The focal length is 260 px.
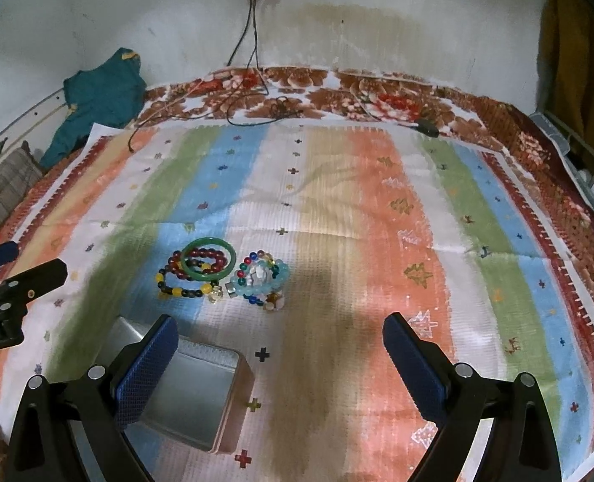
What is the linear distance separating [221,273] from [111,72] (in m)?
1.066

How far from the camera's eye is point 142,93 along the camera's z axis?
0.773m

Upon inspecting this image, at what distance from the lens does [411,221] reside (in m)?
0.375

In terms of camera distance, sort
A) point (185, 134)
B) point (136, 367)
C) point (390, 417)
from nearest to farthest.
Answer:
1. point (136, 367)
2. point (390, 417)
3. point (185, 134)

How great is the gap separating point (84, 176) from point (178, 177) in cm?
33.4

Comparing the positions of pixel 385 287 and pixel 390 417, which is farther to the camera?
pixel 385 287

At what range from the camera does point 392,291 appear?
0.296m

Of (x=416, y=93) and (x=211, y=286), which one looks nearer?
(x=211, y=286)

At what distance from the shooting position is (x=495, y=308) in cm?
26.9

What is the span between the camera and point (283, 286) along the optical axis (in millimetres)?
301

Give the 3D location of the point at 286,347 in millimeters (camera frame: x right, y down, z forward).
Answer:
(-10, 110, 253)

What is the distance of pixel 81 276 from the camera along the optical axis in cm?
29.5

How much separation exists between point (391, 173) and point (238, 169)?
291mm

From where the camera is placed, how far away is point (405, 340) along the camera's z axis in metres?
0.090

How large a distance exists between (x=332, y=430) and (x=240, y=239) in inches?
10.40

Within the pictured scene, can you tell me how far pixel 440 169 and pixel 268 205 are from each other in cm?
38.6

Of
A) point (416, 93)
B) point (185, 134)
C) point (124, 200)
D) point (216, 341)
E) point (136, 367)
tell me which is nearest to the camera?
point (136, 367)

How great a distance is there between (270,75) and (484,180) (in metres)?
0.746

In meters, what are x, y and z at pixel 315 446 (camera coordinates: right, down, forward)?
(0.019, 0.185, 0.180)

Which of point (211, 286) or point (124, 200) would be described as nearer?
point (211, 286)

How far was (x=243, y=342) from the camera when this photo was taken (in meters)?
0.256

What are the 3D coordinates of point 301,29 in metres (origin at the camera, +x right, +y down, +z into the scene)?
(0.026, -0.733, 0.676)

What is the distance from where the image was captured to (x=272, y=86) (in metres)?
0.763
